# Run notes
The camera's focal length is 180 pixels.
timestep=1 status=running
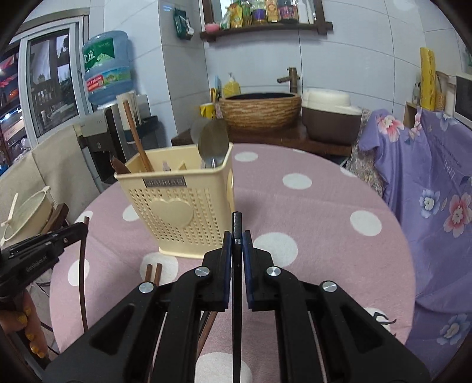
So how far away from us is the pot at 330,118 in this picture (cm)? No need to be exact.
50 cm.
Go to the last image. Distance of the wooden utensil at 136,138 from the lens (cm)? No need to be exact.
22 cm.
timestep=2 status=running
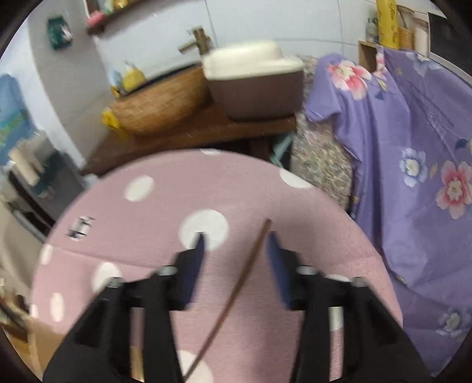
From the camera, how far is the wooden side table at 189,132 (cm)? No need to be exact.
44 cm.
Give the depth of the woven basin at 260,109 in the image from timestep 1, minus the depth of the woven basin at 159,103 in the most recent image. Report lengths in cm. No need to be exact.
23 cm.
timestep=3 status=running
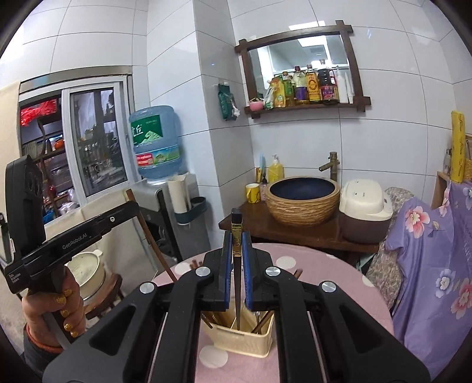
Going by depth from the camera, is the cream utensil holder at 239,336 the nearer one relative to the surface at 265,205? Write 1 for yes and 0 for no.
1
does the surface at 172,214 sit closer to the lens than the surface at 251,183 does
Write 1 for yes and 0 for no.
1
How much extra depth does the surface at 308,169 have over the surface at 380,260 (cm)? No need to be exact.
53 cm.
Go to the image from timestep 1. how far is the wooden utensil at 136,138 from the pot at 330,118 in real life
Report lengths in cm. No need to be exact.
55 cm.
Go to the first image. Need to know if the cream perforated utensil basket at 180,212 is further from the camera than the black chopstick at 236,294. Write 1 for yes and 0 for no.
1
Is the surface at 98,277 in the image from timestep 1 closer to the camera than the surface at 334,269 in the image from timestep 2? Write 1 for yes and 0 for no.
0
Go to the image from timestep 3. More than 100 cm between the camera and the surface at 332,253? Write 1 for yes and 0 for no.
0
